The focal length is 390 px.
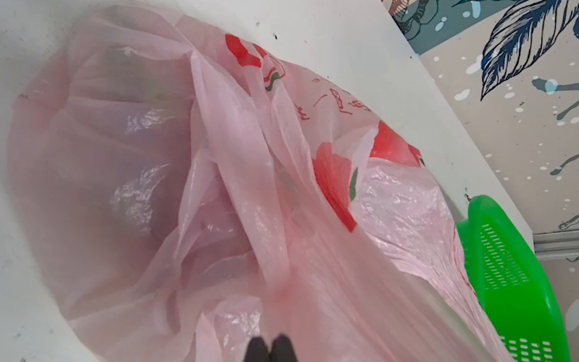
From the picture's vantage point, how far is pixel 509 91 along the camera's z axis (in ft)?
2.258

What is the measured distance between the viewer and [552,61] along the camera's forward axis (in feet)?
2.061

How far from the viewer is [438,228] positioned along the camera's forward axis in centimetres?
25.2

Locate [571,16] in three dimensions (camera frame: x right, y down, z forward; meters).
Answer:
(0.412, -0.228, 0.569)

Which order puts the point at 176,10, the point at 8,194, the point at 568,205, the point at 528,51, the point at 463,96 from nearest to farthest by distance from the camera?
1. the point at 8,194
2. the point at 176,10
3. the point at 528,51
4. the point at 463,96
5. the point at 568,205

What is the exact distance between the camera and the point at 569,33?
0.588m

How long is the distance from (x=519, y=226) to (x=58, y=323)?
0.908 metres

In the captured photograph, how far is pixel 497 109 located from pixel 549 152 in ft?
0.469

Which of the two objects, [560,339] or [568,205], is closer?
[560,339]

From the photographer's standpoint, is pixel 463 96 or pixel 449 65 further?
pixel 463 96

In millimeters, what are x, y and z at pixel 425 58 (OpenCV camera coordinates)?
(236, -203, 673)

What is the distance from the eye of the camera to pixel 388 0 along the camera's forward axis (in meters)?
0.605

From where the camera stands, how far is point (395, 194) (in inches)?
9.31

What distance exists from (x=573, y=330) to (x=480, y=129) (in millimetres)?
428

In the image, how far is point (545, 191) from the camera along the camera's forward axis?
2.779ft

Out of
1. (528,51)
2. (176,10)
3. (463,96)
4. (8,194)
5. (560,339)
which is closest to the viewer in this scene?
(8,194)

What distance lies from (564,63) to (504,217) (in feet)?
1.087

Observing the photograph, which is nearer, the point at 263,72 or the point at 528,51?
the point at 263,72

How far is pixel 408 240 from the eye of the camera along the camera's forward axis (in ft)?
0.785

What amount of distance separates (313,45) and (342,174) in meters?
0.286

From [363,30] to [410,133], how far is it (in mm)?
154

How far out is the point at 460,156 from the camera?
698 mm

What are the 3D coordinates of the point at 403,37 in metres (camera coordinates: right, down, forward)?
(0.185, -0.222, 0.623)
